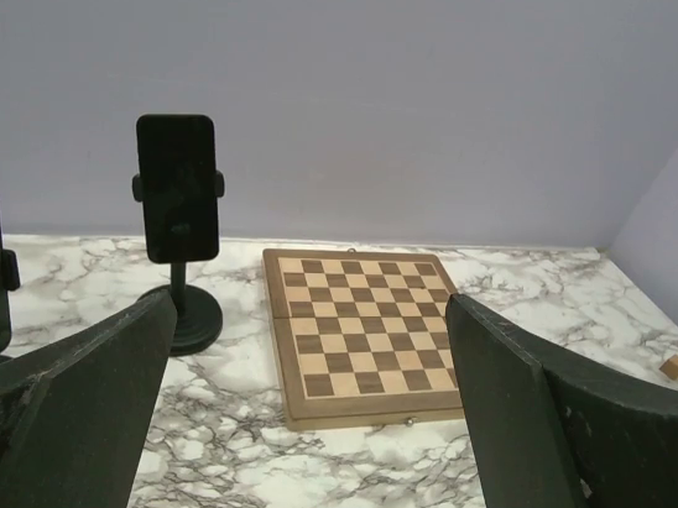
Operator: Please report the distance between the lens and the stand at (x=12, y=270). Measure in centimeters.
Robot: ~38.8 centimeters
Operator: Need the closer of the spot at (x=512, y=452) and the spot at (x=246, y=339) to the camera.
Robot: The spot at (x=512, y=452)
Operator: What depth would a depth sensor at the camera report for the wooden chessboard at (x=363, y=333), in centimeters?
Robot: ~63.0 centimeters
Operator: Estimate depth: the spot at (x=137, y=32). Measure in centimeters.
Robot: ~55.6 centimeters
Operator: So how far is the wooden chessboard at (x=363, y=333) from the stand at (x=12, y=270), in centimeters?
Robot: ~39.4 centimeters
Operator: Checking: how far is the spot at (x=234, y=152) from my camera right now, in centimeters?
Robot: ~68.2 centimeters
